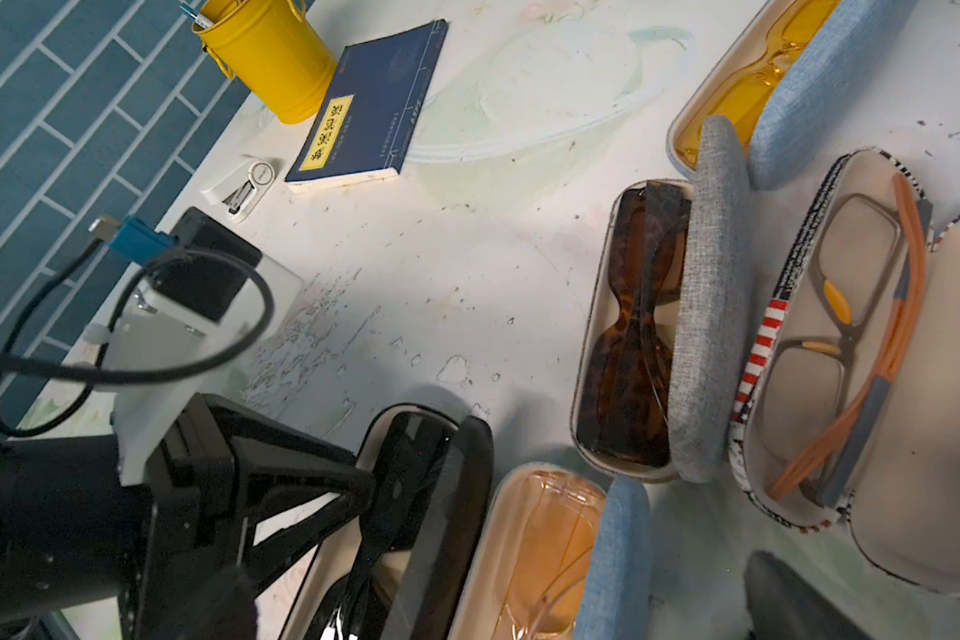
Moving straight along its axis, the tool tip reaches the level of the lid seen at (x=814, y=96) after 18.8 cm.
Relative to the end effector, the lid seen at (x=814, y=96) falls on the right.
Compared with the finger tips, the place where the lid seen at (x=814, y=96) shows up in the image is higher.
